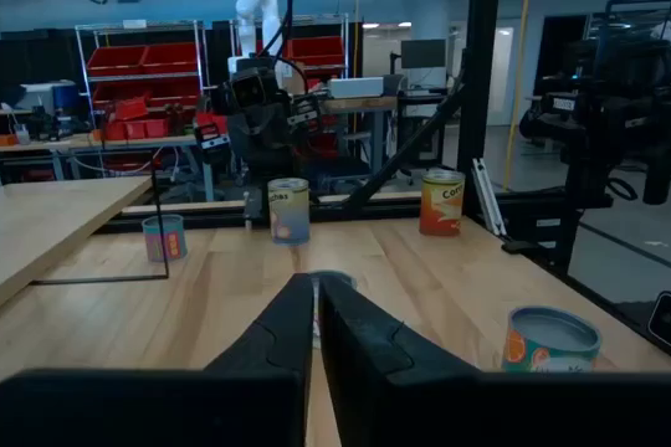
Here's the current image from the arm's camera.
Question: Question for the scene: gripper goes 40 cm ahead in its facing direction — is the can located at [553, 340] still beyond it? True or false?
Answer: false

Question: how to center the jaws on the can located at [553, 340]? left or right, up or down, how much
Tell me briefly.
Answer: The move is 20.1 cm to the right and 13.6 cm down.

